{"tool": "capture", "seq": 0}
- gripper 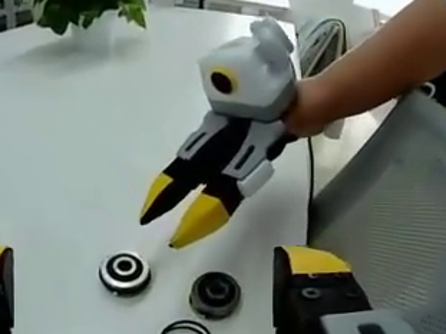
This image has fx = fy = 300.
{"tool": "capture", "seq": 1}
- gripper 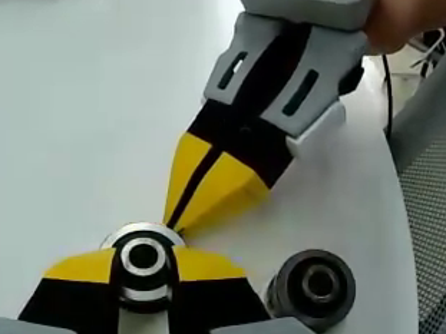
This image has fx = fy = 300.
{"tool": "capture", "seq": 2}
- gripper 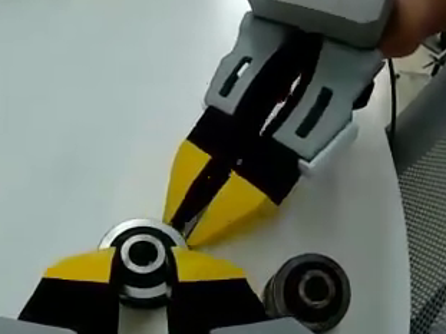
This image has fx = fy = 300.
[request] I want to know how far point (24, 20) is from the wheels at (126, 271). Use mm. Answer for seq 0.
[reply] 2807 millimetres
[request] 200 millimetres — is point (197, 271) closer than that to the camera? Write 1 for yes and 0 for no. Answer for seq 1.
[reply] 1
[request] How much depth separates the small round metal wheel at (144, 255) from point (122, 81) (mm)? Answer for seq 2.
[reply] 116 millimetres
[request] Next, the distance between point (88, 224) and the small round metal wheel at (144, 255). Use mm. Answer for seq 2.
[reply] 44 millimetres
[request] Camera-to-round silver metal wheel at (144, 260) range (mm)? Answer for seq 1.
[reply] 131 millimetres
